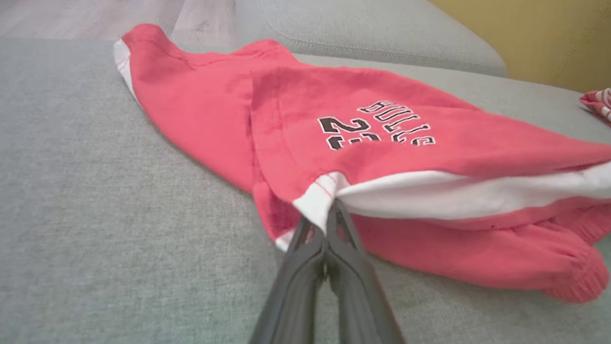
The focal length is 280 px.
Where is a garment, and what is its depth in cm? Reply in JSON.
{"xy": [359, 154], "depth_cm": 14.2}
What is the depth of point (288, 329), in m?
0.06
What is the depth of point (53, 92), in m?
0.18
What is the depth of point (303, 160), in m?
0.14
